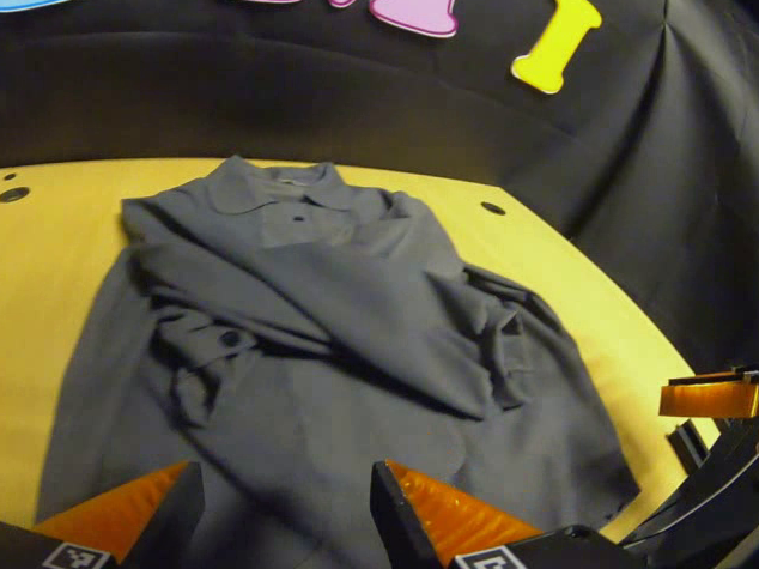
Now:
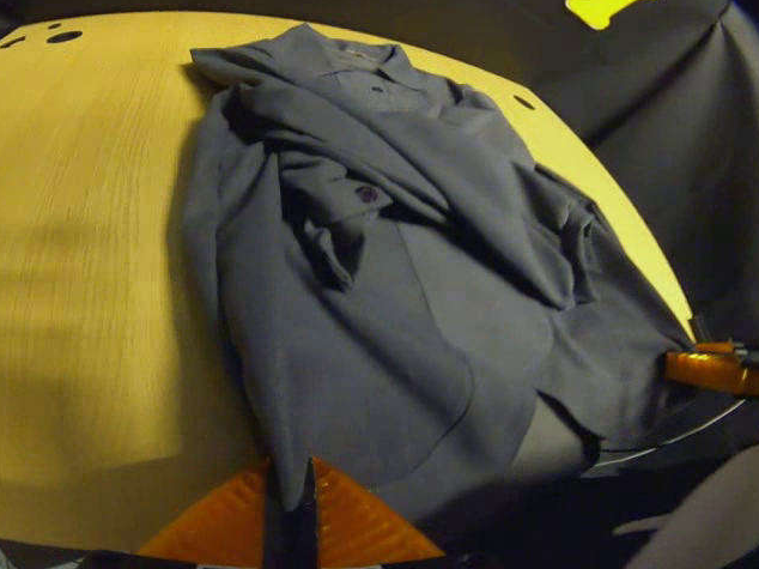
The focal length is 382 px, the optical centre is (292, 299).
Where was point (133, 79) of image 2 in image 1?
[71, 232]
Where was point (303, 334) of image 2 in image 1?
hidden
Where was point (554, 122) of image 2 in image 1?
[531, 222]
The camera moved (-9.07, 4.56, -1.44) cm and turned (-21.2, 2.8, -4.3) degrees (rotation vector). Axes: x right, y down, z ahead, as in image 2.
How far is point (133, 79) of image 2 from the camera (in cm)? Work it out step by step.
In image 1: (71, 232)
Lens distortion: too large to triangulate
Depth by eye ≈ 32.3 cm
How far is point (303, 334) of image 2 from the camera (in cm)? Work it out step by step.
In image 1: hidden, so can't triangulate
Depth by eye ≈ 19.3 cm
